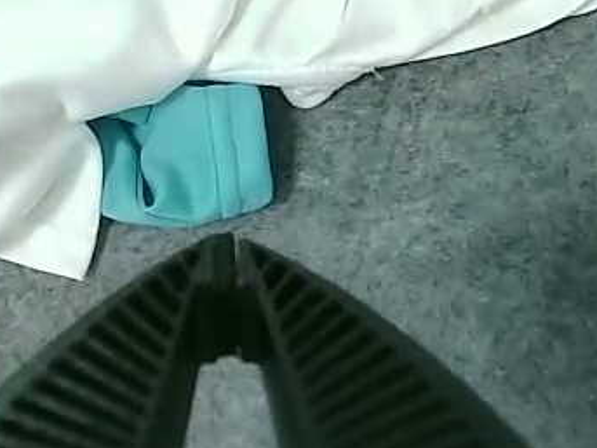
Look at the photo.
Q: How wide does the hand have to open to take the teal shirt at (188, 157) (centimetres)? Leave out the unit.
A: 5.8
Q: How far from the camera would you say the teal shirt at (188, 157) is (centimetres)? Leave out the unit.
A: 25.6
